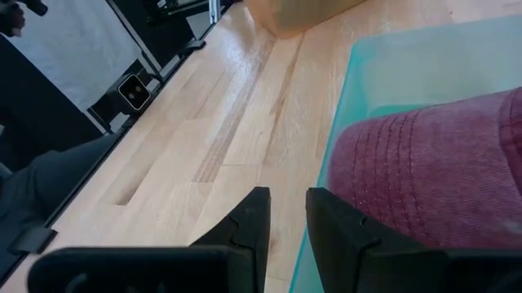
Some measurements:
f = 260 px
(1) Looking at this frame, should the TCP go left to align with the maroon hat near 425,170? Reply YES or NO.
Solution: NO.
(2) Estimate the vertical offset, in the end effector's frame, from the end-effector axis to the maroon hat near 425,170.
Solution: Up: 0.006 meters.
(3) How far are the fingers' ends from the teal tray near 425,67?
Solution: 0.180 meters.
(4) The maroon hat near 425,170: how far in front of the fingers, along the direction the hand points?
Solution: 0.009 meters.
